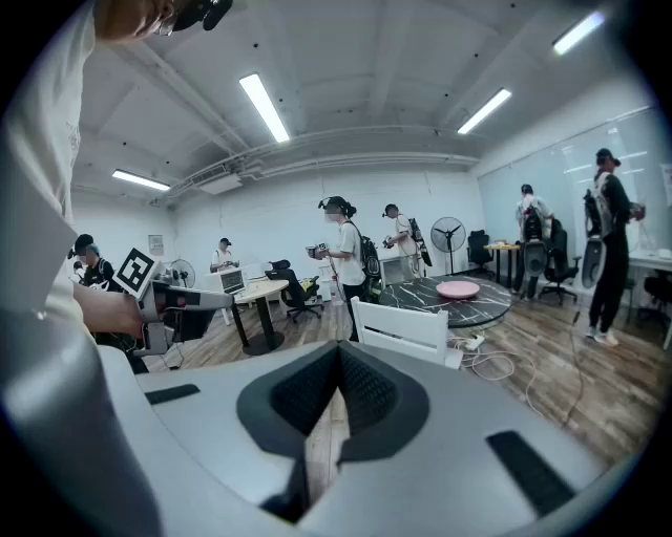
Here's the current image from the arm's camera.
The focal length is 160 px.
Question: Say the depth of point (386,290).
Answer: 1.12 m

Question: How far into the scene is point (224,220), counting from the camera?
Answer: 3.39 m

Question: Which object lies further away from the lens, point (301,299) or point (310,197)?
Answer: point (310,197)

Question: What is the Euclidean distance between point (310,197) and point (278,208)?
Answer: 0.74 m

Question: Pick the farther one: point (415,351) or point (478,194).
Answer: point (478,194)

